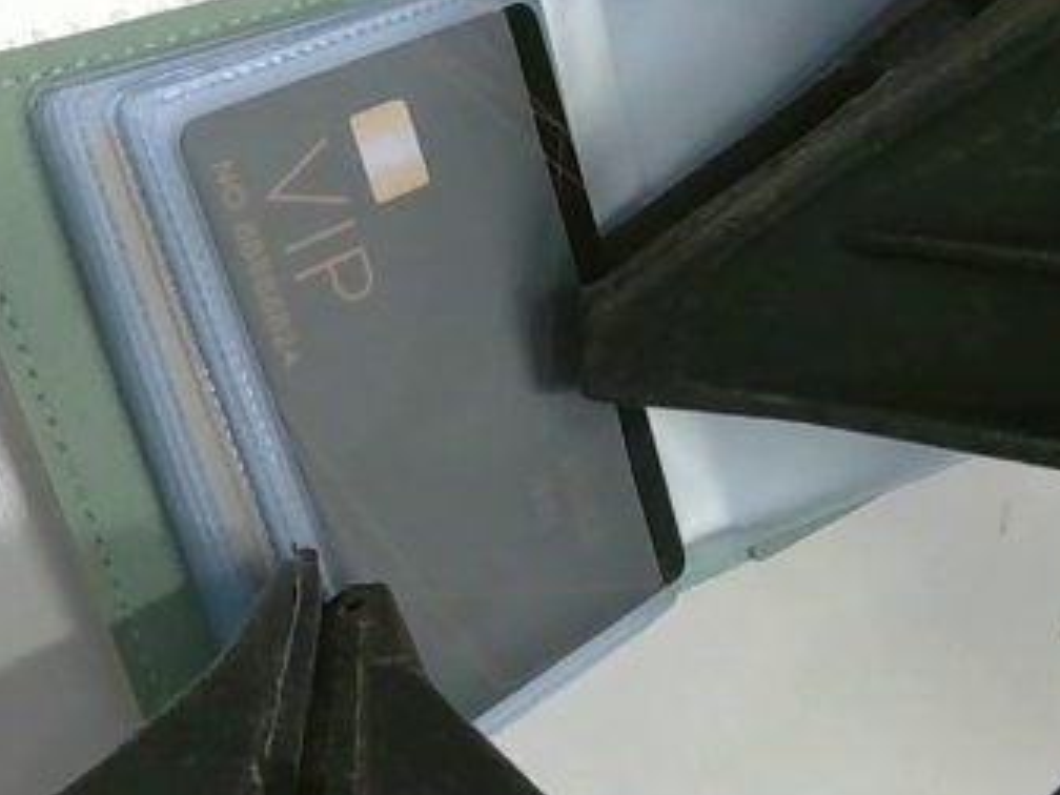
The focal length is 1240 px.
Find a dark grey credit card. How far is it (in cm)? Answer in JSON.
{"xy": [395, 197], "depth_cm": 15.3}
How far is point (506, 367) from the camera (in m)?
0.164
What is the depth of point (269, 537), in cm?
14.9
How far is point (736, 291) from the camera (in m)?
0.151
